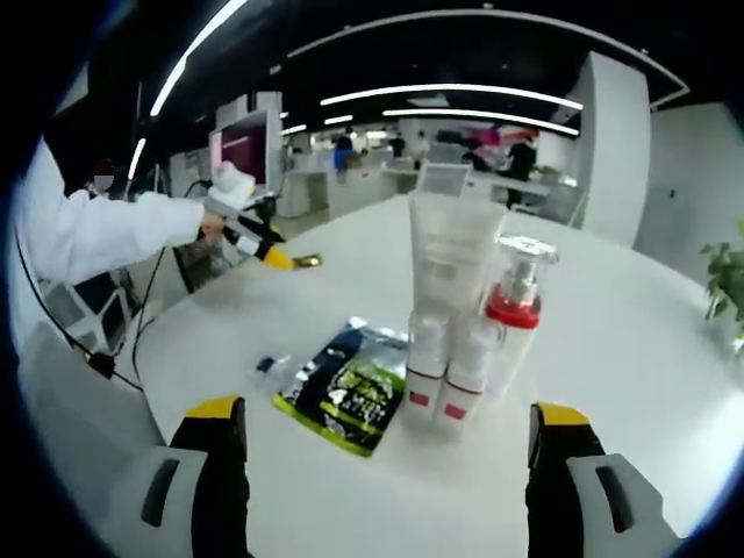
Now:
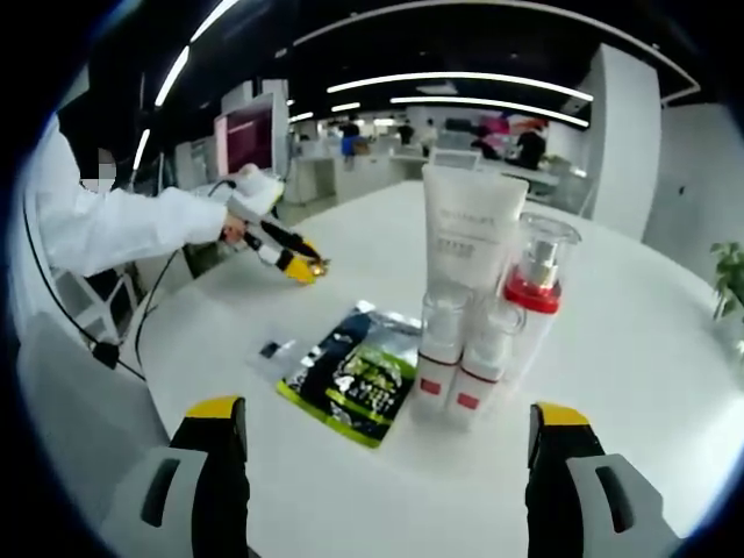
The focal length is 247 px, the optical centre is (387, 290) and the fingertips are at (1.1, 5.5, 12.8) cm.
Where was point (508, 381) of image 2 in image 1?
[492, 392]
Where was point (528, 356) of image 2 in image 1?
[511, 368]
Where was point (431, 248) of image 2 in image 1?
[417, 268]
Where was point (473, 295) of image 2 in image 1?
[457, 313]
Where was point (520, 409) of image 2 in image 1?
[505, 418]
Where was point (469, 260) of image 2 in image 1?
[452, 281]
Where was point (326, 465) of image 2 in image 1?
[321, 474]
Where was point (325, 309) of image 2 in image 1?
[318, 325]
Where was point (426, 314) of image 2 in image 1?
[412, 331]
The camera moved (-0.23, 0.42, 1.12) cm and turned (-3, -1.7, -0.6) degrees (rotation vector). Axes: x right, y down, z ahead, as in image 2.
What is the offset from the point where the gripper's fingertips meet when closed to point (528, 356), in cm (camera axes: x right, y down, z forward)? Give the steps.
Same point in image 1: (511, 368)
Lens distortion: too large to triangulate
Depth by eye: about 14.4 cm
Right of the camera: about 9.6 cm
Down from the camera: about 4.5 cm
From the fingertips = (right, down, depth) - fingertips = (9.6, 4.5, 14.4) - (1.1, 5.5, 12.8) = (8.5, -1.0, 1.6) cm
Is that point where the fingertips would close? no
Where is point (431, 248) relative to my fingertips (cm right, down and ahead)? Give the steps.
Same point in image 1: (417, 268)
Lens distortion: small
Without the rotation = (417, 268) rotated by (3, 1.7, 0.6) degrees = (425, 255)
Shift in y = 255 - 248 = 7 px, too small to triangulate
Depth by eye: about 15.0 cm
Right of the camera = (x - centre x) * depth / focal length = (431 - 387) * 15.0 / 247 = 2.7 cm
Down from the camera = (y - centre y) * depth / focal length = (248 - 290) * 15.0 / 247 = -2.6 cm
From the fingertips = (right, down, depth) - fingertips = (2.7, -2.6, 15.0) - (1.1, 5.5, 12.8) = (1.6, -8.1, 2.2) cm
Is that point where the fingertips would close? no
